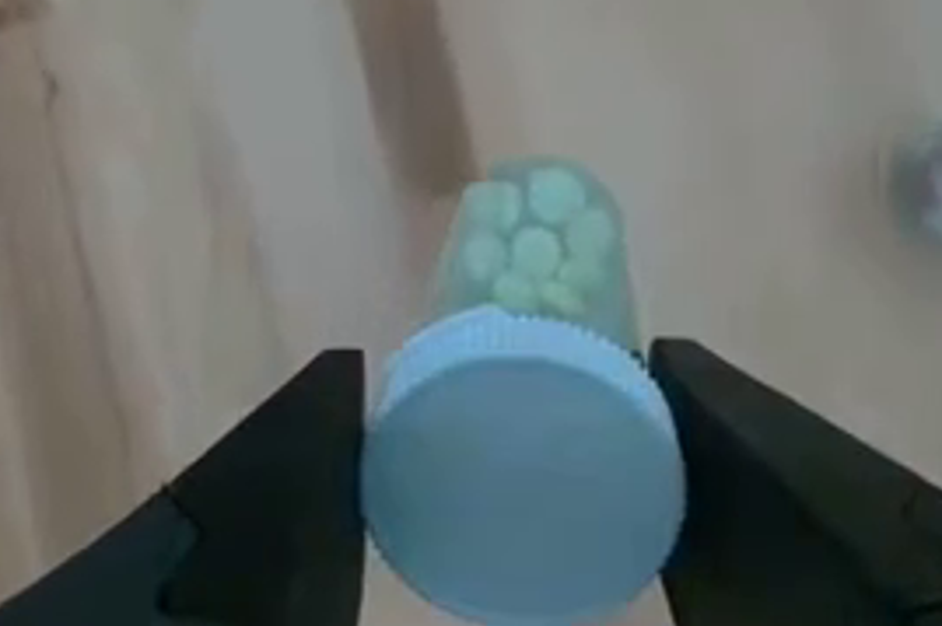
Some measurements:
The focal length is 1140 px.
need width of the white cap @ (520, 470)
Answer in millimetres. Digits only.
Answer:
25
